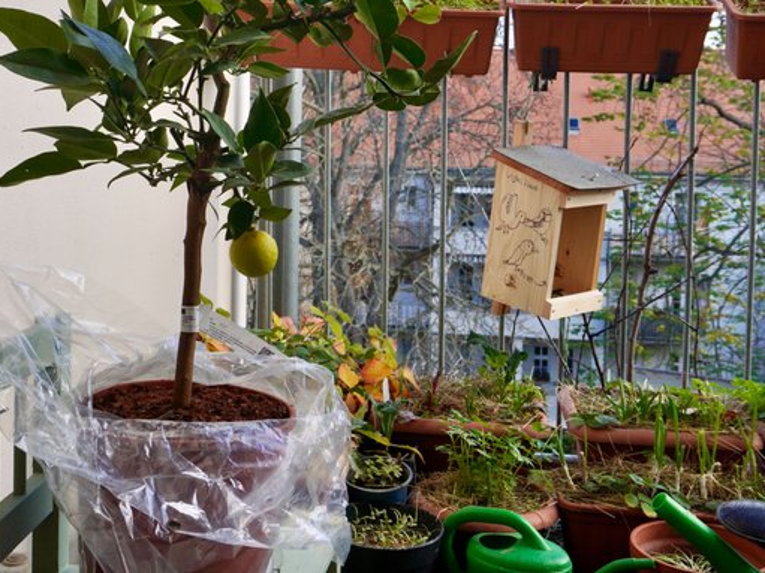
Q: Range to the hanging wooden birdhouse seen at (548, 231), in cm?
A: 233.3 centimetres.
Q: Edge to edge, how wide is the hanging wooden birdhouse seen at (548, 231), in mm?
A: 167 millimetres.
